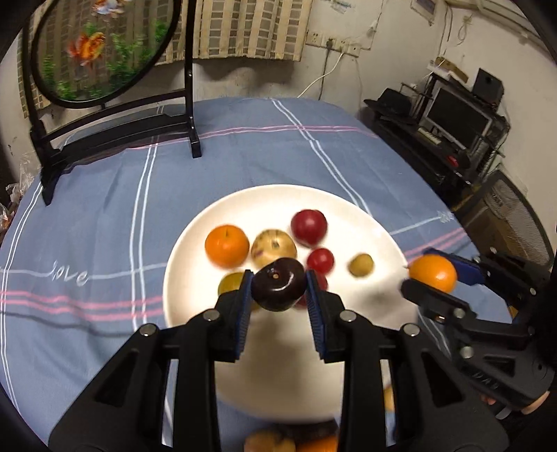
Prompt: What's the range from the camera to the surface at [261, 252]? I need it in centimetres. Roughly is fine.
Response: 20 cm, roughly.

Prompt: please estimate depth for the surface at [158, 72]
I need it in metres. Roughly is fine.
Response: Close to 0.67 m.

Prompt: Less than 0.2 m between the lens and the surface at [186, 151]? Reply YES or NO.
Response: NO

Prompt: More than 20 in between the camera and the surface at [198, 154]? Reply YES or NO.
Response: NO

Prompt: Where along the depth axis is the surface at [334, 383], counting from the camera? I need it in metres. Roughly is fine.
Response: Depth: 0.15 m.

